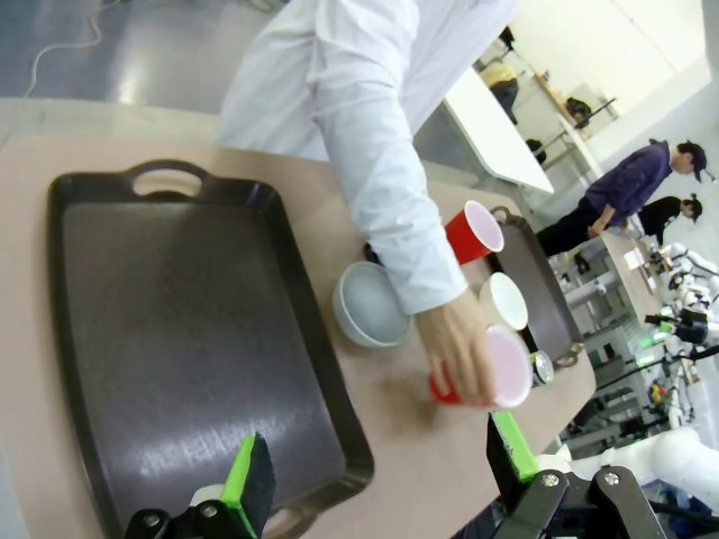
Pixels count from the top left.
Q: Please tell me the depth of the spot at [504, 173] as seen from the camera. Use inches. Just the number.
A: 50.8
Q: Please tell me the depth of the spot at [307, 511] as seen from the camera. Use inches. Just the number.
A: 13.8
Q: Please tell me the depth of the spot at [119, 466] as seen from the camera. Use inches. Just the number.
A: 10.9
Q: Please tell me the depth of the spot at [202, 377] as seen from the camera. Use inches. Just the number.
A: 14.4
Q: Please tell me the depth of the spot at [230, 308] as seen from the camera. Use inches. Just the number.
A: 16.6
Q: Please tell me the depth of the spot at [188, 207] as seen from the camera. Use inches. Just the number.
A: 17.4
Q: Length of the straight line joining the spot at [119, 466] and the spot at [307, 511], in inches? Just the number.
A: 7.2
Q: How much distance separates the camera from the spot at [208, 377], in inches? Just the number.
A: 14.6
